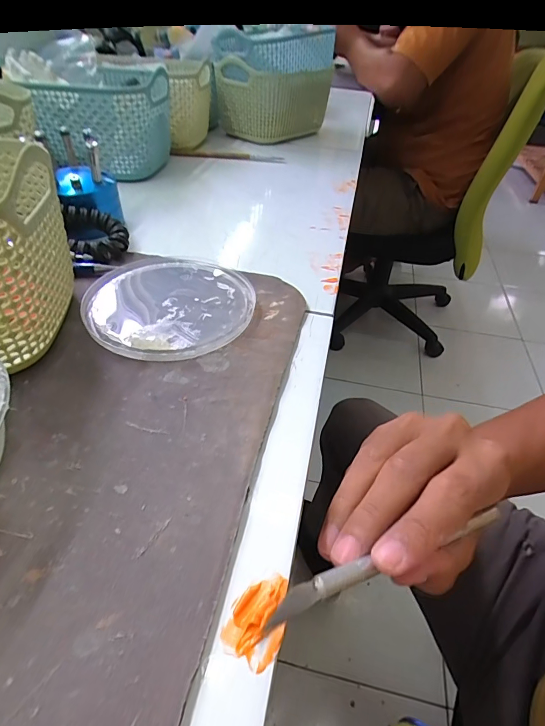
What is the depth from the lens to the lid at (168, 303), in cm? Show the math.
Edges: (79, 309), (255, 309)
Physical size parallel to the image plane ≈ 11.3 cm
Size in pixels = 255 − 79 = 176 px
Focal length ≈ 400 px
Depth = focal length × physical size / size in pixels = 400 × 11.3 / 176 = 25.7 cm
